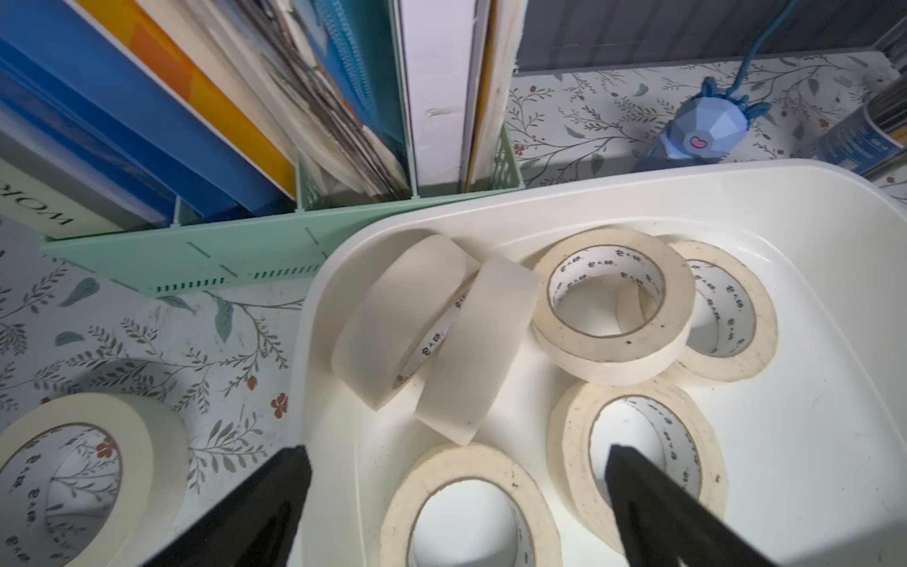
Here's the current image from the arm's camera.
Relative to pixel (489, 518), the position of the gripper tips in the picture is higher.
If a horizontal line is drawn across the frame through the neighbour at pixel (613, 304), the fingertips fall below it.
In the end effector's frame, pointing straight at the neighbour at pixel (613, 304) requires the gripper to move down.
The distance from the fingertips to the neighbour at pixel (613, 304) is 25 cm.
